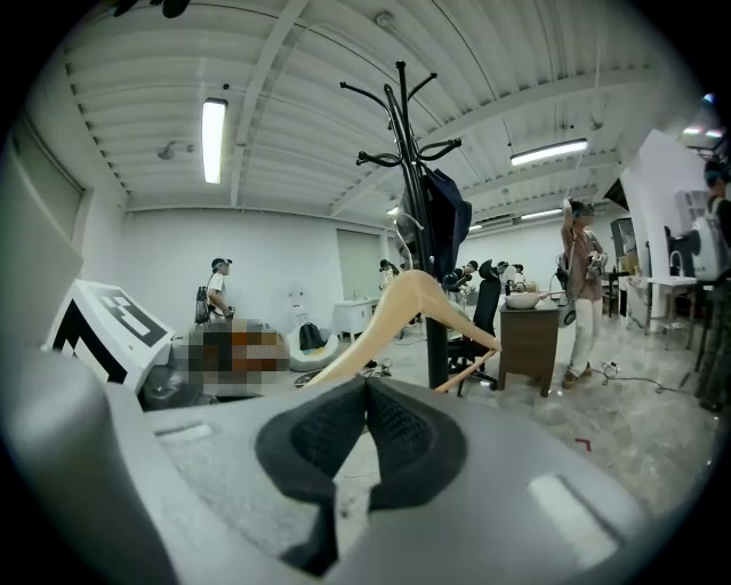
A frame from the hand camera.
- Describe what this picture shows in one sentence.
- A wide-angle view from a gripper shows a wooden hanger in front of a black coat stand, in a white room where several people wearing headgear are standing among desks and equipment.
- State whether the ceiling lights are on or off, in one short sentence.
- The ceiling lights are on.
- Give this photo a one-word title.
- Hanger
- Estimate how far from the lens the stand at pixel [433, 342] is. A rough figure will do.
- 0.4 meters.
